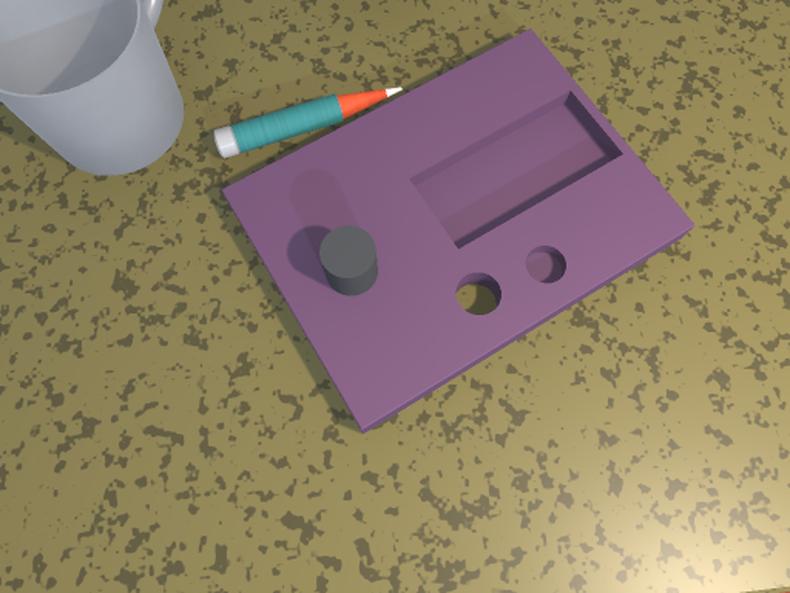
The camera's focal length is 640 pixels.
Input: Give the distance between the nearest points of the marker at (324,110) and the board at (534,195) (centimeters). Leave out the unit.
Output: 0.7
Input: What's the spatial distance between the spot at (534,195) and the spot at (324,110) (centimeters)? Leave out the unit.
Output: 10.5
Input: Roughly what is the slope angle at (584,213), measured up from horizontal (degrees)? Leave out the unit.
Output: 0
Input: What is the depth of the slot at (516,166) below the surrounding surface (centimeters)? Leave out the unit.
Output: 1.0
